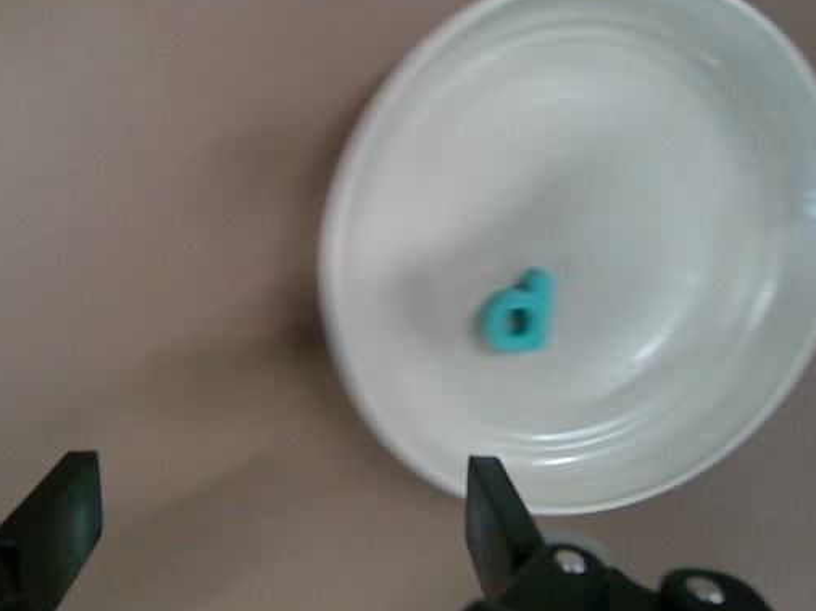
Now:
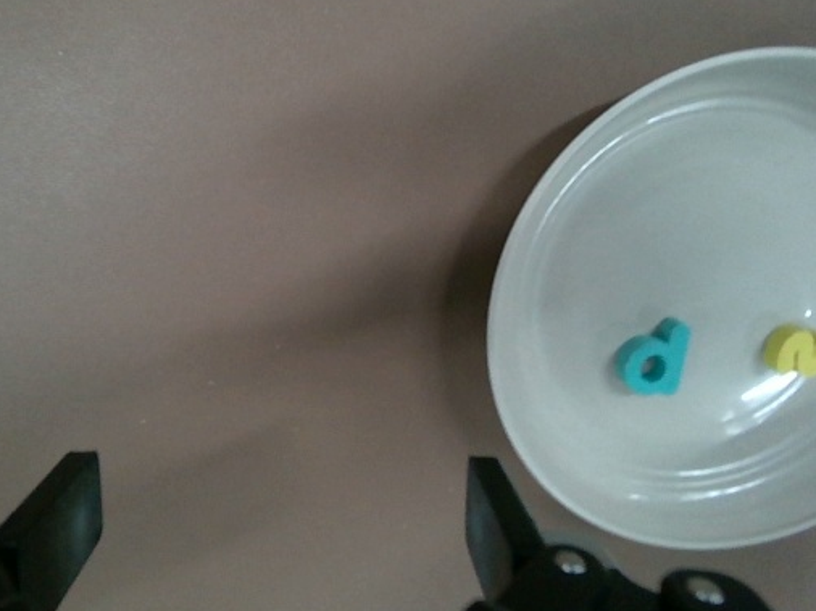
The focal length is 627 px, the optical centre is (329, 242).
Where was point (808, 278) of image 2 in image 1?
[668, 215]
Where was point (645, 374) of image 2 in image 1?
[513, 330]
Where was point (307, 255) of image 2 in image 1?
[129, 224]
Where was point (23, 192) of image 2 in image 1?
out of view
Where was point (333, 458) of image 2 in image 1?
[182, 454]
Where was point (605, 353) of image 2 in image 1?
[466, 311]
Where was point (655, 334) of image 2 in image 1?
[516, 286]
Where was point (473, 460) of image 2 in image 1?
on the gripper
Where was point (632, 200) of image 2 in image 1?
[479, 141]
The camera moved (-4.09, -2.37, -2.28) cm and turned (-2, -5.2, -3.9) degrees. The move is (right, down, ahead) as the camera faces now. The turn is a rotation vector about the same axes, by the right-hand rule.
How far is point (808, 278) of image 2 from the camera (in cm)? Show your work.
Same point in image 1: (668, 215)
Lens distortion: small
With the camera's turn undone = (668, 215) rotated by (2, 5.2, 3.9) degrees = (748, 217)
Parallax in y = 217 − 278 = -61 px
Pixels from centre = 217 − 242 = -25 px
Depth = (focal length × move down − pixels from centre × move ahead) ÷ parallax = (627 × (-2.37) − (-25) × (-2.28)) ÷ (-61) = (-1485.99 − 57) ÷ (-61) = -1542.99 ÷ (-61) = 25.3 cm
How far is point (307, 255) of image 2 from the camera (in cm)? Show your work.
Same point in image 1: (129, 224)
Lens distortion: small
With the camera's turn undone = (129, 224) rotated by (2, 5.2, 3.9) degrees = (192, 191)
Parallax in x = 192 − 307 = -115 px
Pixels from centre = 192 − 329 = -137 px
Depth = (focal length × move right − pixels from centre × move ahead) ÷ parallax = (627 × (-4.09) − (-137) × (-2.28)) ÷ (-115) = (-2564.43 − 312.36) ÷ (-115) = -2876.79 ÷ (-115) = 25.0 cm
